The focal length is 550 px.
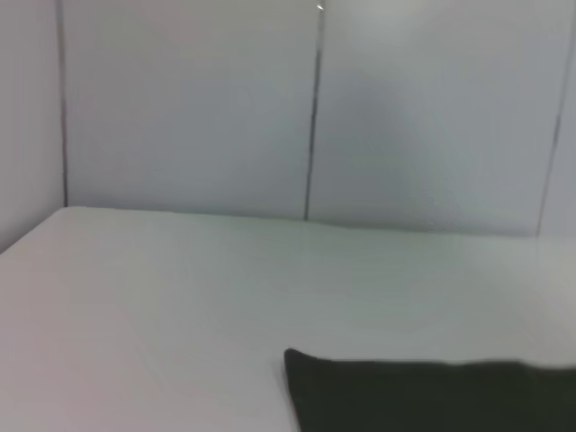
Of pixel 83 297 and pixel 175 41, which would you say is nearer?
pixel 83 297

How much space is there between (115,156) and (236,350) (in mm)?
486

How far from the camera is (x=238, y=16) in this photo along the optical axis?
79.5 cm

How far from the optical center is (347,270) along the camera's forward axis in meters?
0.687

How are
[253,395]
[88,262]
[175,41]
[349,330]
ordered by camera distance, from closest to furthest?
1. [253,395]
2. [349,330]
3. [88,262]
4. [175,41]

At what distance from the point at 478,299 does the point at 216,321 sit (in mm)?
312

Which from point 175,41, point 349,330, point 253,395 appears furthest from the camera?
point 175,41

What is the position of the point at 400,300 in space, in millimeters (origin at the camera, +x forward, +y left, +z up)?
(610, -131, -90)

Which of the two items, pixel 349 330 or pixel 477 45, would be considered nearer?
pixel 349 330

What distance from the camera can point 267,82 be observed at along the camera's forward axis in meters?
0.821

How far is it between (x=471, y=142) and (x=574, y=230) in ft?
0.767

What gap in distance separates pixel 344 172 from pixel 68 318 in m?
0.495

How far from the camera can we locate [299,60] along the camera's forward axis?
0.814m

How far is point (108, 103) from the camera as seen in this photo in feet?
2.697

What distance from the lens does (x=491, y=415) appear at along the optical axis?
1.338ft

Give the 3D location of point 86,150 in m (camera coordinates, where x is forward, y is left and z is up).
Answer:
(0.840, 0.297, 0.104)

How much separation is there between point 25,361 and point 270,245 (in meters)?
0.387

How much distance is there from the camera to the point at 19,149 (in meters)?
0.700

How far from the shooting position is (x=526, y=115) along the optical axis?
0.845m

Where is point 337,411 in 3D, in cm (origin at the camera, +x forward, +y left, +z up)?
(39.2, -4.0, -13.7)

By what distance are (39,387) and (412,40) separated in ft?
2.209

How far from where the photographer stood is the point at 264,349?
1.538 feet

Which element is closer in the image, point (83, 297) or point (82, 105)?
point (83, 297)
